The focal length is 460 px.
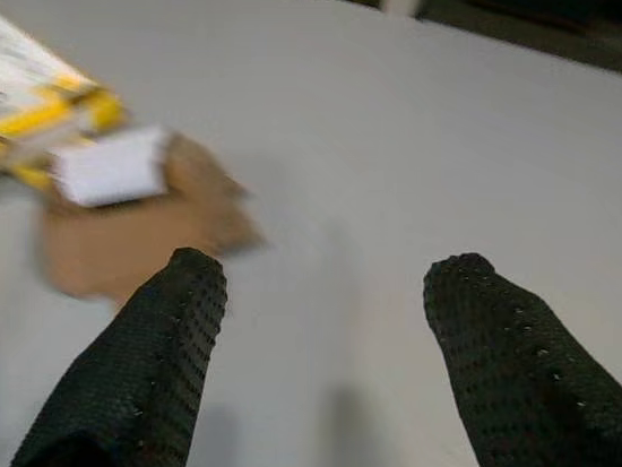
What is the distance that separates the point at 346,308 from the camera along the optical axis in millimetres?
203

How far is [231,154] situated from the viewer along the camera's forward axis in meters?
0.274

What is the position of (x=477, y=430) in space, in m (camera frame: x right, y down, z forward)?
(0.029, 0.035, 0.081)

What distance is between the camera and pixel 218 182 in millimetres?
244

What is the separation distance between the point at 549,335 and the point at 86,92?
0.916ft

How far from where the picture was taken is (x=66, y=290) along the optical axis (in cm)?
18.7

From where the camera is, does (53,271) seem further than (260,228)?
No

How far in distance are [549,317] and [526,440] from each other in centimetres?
1.9

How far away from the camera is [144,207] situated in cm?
21.7

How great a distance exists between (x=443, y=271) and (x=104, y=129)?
0.812ft

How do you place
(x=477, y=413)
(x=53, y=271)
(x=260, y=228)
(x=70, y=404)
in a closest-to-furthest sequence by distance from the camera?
(x=70, y=404)
(x=477, y=413)
(x=53, y=271)
(x=260, y=228)

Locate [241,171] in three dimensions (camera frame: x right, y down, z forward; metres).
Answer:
(-0.041, -0.037, 0.263)

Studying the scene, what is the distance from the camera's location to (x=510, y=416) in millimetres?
70

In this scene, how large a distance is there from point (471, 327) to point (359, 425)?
0.324ft

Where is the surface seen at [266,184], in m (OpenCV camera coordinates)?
(-0.026, -0.028, 0.258)

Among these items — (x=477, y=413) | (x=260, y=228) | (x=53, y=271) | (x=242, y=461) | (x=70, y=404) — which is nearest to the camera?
(x=70, y=404)

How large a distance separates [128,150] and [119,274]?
8.1cm

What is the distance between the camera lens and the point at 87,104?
26.1 cm

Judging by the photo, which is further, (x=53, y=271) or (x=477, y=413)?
(x=53, y=271)

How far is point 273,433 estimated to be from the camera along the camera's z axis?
16.0 cm

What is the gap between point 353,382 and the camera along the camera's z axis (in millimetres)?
178

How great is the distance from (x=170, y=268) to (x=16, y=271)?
148 mm
